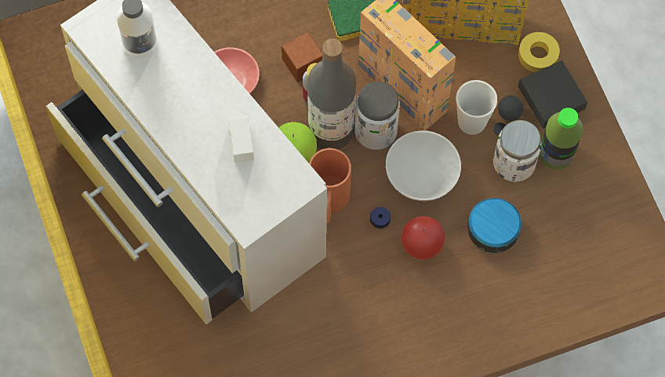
Q1. Distance between the ball at (510, 107) and the bowl at (423, 166) please
1) 0.17 m 2) 0.28 m
A1. 1)

Q2. What depth would a depth sensor at the camera report for the can at (494, 225)?
1) 1.77 m 2) 2.80 m
A2. 2)

Q3. If I drew a straight line from point (421, 17) to the bottle at (561, 139), how long would it be?
1) 0.23 m 2) 0.32 m
A3. 2)

Q4. Guess how far the bowl at (423, 166) is from the lens.
1) 5.61 m 2) 0.75 m 3) 2.87 m 4) 1.47 m
A4. 3)

Q5. From where this photo was taken, how far away is point (421, 17)?
1) 2.90 m 2) 2.03 m
A5. 1)

Q6. Measure point (307, 95) to the can at (494, 225), straight line.
1) 0.38 m 2) 0.19 m
A6. 1)

